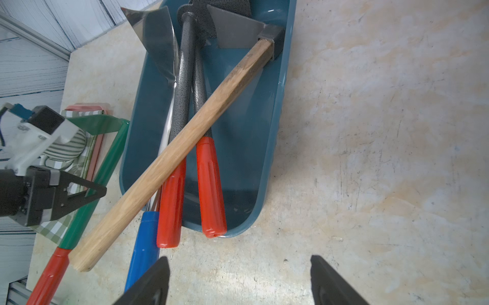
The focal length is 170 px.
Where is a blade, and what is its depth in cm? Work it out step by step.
Location: (151, 24)
Edges: (144, 46), (173, 28)
Apparent span = √((173 - 144)² + (46 - 28)²) = 34 px
True span ≈ 5.0 cm
Distance = focal length × true span / apparent span = 170 × 5.0 / 34 = 25.0 cm
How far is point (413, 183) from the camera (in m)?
0.185
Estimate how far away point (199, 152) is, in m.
0.197
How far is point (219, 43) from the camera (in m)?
0.304
